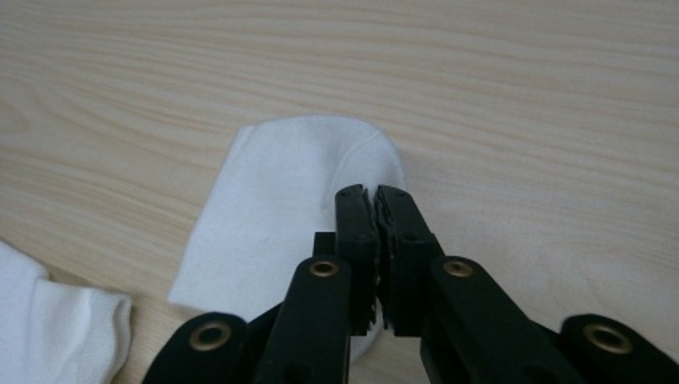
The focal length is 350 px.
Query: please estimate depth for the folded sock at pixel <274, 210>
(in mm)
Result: In this image, the depth of the folded sock at pixel <274, 210> is roughly 121 millimeters.
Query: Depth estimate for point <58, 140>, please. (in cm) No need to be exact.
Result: The z-distance from the camera to point <58, 140> is 19 centimeters.
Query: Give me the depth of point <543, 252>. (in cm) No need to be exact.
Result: Point <543, 252> sits 13 centimeters from the camera.
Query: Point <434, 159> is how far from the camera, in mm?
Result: Looking through the camera, point <434, 159> is about 158 millimeters away.
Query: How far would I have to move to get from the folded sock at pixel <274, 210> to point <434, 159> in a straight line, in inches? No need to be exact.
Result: Measured in 3D, the distance from the folded sock at pixel <274, 210> to point <434, 159> is 3 inches.
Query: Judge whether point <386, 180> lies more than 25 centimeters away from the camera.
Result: no
